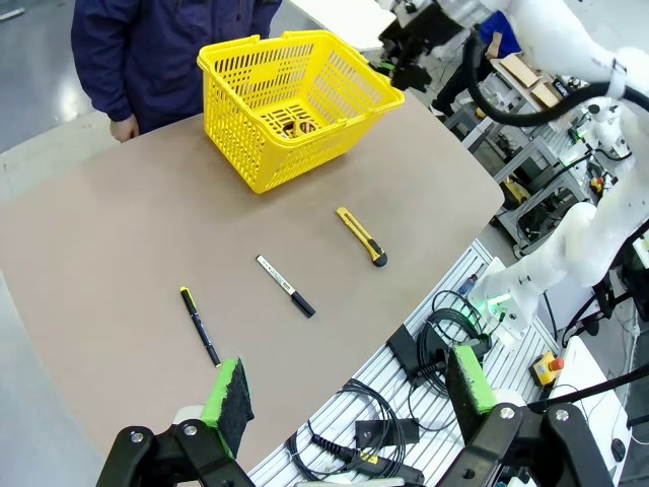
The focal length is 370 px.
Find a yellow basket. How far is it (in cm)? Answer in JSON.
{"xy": [262, 85], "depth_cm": 72.5}
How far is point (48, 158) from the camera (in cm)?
140.4
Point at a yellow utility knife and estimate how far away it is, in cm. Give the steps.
Position in the image: (377, 254)
Endpoints: (342, 207), (384, 265)
Size in pixels = sqrt((384 - 342)**2 + (265 - 207)**2) = 72 px
Physical size ~ 14.5 cm
Distance from the camera = focal length * physical size / size in pixels = 370 * 14.5 / 72 = 74.5 cm
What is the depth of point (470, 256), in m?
1.06
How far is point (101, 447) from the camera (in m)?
0.38
